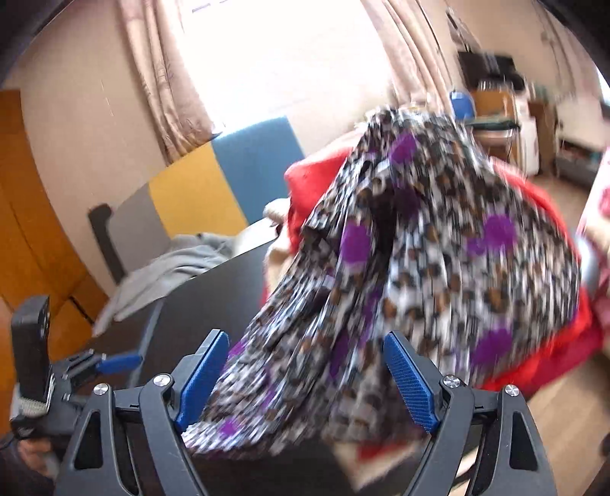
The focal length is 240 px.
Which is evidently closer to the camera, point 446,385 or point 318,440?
point 446,385

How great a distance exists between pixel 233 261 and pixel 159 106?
3.465 ft

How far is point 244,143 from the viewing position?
0.95 metres

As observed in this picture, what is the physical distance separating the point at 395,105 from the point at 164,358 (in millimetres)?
1751

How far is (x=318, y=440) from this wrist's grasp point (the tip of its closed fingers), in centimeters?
10.3

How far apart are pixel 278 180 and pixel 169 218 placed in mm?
550

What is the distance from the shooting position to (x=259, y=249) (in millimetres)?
465

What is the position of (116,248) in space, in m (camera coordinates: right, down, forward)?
(-1.004, -0.104, 0.968)

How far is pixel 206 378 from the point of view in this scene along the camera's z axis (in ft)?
0.25

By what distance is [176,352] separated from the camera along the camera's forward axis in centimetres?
30.6

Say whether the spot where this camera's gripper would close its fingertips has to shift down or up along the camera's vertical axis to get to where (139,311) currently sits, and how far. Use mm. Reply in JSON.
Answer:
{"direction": "down", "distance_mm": 73}

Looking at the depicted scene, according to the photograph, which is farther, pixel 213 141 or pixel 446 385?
pixel 213 141

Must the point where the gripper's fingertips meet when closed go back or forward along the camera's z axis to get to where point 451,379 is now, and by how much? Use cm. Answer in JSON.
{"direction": "back", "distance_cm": 6.4}

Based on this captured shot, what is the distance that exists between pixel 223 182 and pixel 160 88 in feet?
2.15

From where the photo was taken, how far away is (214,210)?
1014mm

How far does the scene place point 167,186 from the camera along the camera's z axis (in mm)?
930

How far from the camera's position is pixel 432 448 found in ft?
0.13

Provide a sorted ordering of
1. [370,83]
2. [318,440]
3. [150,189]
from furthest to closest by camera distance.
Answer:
[370,83] > [150,189] > [318,440]

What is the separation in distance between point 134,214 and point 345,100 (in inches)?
53.33

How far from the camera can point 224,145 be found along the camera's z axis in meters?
0.94

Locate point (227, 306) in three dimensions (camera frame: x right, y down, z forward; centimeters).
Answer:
(-11.9, 5.9, 35.1)

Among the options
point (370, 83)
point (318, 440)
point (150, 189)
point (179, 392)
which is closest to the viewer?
point (179, 392)

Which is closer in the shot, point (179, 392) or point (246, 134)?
point (179, 392)

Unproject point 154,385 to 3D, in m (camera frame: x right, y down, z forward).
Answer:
(-0.050, 0.039, 0.061)

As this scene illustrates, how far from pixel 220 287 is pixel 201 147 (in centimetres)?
84.9

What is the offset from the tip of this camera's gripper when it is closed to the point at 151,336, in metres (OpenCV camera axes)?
(-0.292, 0.094, 0.241)

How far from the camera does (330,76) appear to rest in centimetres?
108.3
